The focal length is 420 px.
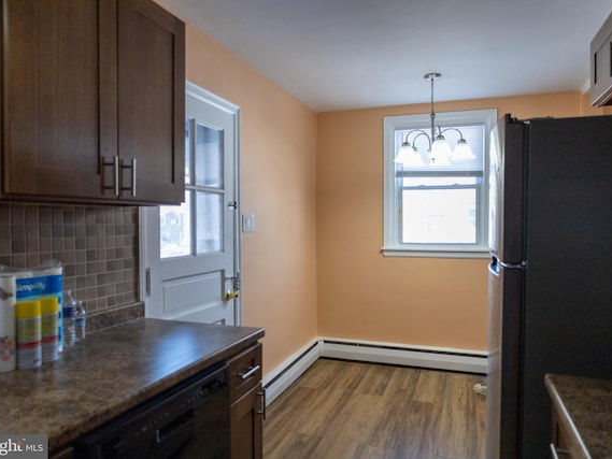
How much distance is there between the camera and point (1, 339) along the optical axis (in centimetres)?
122

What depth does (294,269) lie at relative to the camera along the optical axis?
3.62 meters

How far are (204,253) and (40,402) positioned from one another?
4.62 feet

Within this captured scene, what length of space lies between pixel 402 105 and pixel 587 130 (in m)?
2.49

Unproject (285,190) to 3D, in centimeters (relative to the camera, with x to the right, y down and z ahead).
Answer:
(-16, -31, 344)

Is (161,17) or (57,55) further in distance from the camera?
(161,17)

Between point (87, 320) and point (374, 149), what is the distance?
2918 millimetres

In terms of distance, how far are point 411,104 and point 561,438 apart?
3.19 m

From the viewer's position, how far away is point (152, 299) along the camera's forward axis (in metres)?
2.01

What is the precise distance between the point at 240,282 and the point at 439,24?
189 cm

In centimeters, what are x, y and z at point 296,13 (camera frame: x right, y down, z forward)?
(-5, -108, 212)

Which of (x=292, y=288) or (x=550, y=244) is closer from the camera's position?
(x=550, y=244)

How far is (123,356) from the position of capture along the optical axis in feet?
4.52

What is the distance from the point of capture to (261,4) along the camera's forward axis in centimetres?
204

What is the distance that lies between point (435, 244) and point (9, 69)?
3.33 m

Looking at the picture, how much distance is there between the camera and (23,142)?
1.14 metres

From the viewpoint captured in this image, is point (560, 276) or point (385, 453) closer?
point (560, 276)

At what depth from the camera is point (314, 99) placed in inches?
144

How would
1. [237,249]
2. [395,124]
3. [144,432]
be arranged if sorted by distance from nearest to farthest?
[144,432]
[237,249]
[395,124]

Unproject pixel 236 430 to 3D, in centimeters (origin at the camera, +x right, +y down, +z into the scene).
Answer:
(-25, 72, 152)

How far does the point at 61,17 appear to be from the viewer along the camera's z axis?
1.25 m

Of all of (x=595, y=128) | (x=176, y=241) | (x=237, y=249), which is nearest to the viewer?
(x=595, y=128)

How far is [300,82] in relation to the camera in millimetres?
3194
